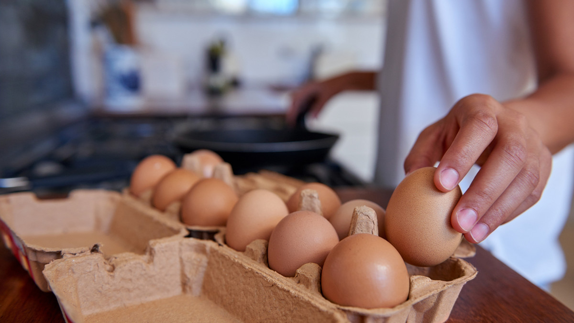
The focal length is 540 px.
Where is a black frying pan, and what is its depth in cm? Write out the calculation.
Position in the image: (263, 145)
Opposite edges: (175, 143), (333, 145)
Size in pixels = √((333 − 175)² + (145 − 143)²) = 158 px
Physical size ≈ 25.0 cm
Distance = focal length × physical size ÷ size in pixels = 540 × 25.0 ÷ 158 = 85.4 cm
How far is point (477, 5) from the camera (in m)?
0.908
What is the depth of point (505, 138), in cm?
51.4
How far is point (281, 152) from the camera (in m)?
0.818
